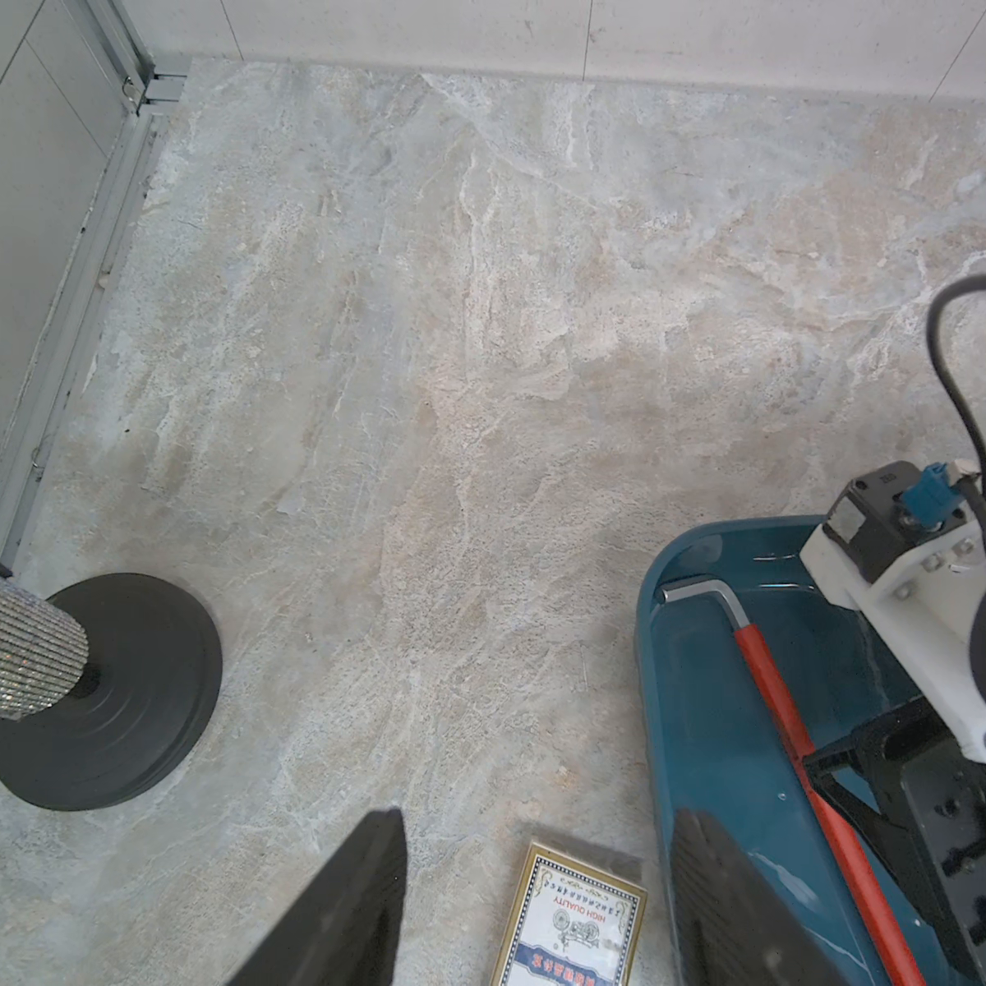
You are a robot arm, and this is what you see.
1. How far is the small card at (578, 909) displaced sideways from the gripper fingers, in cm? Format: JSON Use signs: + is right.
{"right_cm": 1.5}
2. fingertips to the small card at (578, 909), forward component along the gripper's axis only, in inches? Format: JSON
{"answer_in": 3.4}
